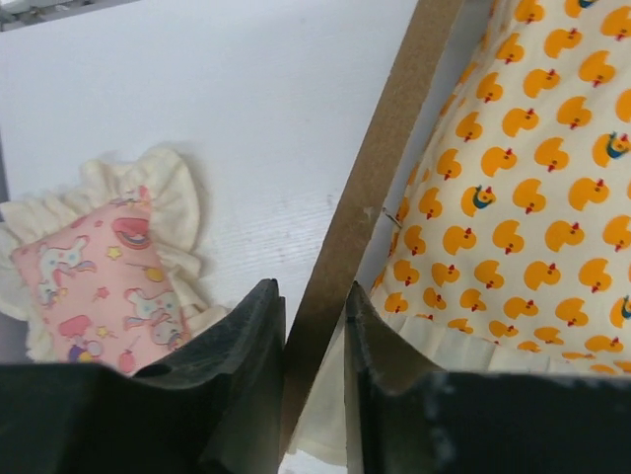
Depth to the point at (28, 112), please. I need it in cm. 42 centimeters
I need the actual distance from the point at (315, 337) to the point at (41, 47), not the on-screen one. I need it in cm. 45 centimeters
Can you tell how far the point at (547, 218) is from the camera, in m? 0.21 meters
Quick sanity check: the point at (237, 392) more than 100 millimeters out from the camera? no
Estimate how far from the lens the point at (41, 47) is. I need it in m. 0.42 meters
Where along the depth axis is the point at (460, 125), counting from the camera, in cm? 22 centimeters
